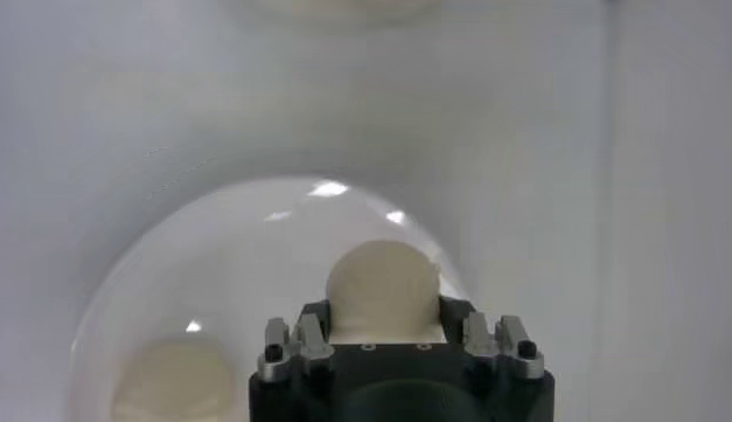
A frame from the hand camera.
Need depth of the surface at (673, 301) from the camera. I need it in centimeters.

Around 42.8 centimeters.

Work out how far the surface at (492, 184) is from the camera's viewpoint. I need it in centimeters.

It's roughly 37.1 centimeters from the lens.

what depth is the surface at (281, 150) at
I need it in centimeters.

Close to 31.9 centimeters.

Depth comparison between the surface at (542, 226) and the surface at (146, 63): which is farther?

Probably the surface at (542, 226).

